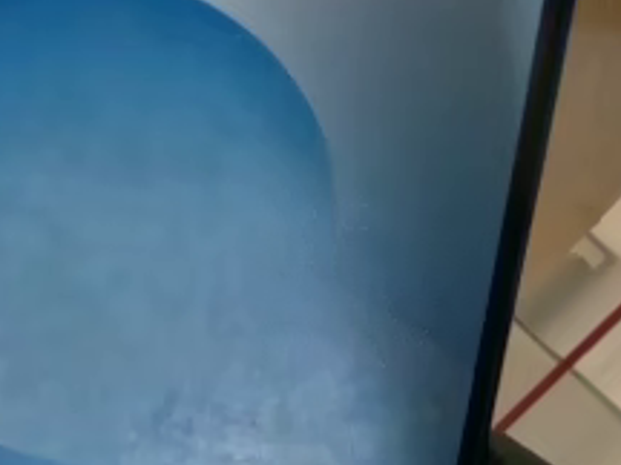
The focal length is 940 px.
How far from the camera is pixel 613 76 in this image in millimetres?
964

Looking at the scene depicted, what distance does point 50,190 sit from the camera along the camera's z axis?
0.08m

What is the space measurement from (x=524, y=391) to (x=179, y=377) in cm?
323.1

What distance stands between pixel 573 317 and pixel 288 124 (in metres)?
3.34

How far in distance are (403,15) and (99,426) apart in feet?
0.15

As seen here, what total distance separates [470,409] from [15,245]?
0.143 ft

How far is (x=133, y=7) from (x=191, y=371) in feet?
0.11

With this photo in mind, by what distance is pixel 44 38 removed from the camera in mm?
72

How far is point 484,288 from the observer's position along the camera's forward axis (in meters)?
0.09

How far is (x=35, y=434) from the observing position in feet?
0.28

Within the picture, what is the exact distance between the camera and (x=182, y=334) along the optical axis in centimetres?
8.5

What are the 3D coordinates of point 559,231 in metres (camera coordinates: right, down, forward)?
(0.230, -0.004, 0.988)

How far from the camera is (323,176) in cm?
8.1

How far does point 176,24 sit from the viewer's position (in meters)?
0.07

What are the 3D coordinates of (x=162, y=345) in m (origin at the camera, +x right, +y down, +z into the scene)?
(-0.013, 0.010, 0.085)

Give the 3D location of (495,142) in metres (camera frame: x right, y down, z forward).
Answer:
(0.014, -0.008, 0.081)

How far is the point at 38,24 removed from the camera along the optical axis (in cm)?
7.1
